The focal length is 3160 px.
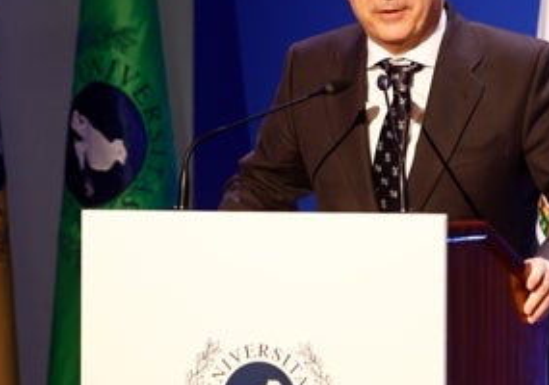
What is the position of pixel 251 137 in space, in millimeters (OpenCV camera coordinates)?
(-64, -153, 8793)

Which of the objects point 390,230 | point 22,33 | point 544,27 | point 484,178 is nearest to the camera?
point 390,230

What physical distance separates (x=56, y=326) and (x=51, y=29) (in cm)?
116

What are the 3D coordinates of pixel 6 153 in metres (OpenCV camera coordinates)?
(-0.78, -0.11, 9.22)

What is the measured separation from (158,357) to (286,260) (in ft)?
0.77

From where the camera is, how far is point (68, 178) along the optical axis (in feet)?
27.2

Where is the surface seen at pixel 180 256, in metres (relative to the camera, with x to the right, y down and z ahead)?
(-0.12, 0.08, 4.14)

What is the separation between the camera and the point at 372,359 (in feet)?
13.1

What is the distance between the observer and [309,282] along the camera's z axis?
4010mm

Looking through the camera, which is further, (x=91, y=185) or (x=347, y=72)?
(x=91, y=185)

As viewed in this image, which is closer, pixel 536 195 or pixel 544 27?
pixel 536 195

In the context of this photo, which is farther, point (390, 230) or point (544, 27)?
point (544, 27)

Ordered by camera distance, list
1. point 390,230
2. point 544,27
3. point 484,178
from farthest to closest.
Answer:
point 544,27
point 484,178
point 390,230

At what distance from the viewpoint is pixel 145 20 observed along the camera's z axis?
8.23 m

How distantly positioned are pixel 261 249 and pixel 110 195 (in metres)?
4.09

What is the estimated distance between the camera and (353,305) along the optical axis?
13.1ft

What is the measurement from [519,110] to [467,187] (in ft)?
0.60

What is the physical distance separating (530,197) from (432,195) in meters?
0.35

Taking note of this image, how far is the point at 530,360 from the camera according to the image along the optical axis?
15.5ft

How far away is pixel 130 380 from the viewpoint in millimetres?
4182

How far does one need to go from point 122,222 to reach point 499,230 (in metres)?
1.45

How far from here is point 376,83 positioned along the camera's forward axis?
5.41 metres

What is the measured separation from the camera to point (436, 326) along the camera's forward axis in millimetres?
3937
